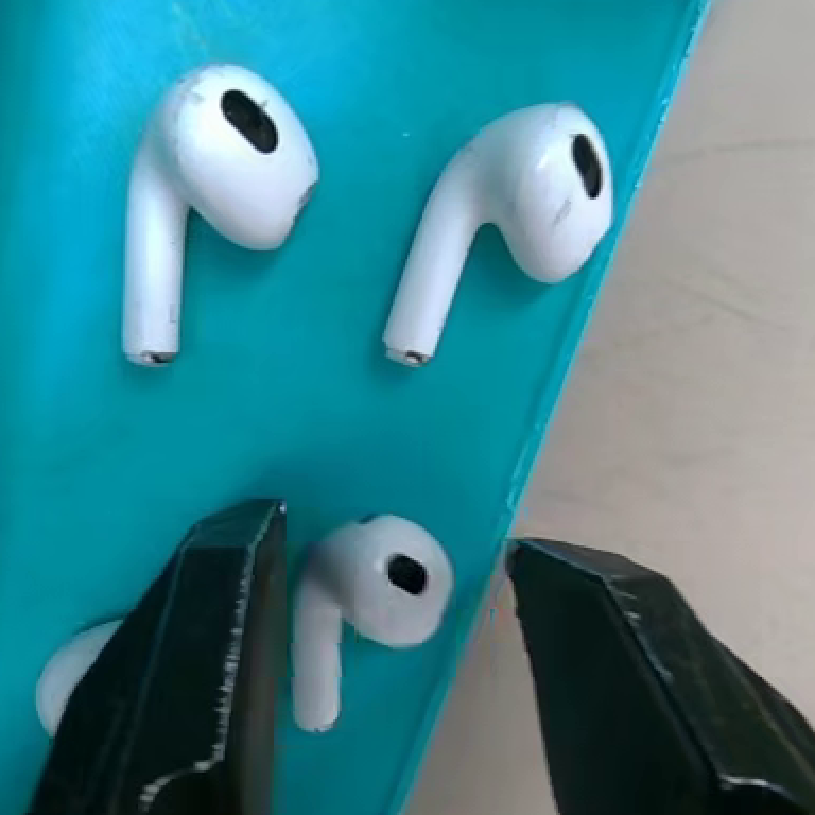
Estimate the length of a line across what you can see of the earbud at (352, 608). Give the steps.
Physical size ≈ 2.4 cm
Edges: (292, 664), (431, 537)
Apparent size = sqrt((431 - 292)^2 + (664 - 537)^2) = 188 px
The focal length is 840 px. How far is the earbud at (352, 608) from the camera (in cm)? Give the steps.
Depth = focal length * physical size / apparent size = 840 * 2.4 / 188 = 10.7 cm
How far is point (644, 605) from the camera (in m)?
0.077
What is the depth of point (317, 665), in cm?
10.5
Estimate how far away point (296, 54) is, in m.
0.090
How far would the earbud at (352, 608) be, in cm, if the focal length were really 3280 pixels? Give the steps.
Depth = focal length * physical size / apparent size = 3280 * 2.4 / 188 = 41.9 cm
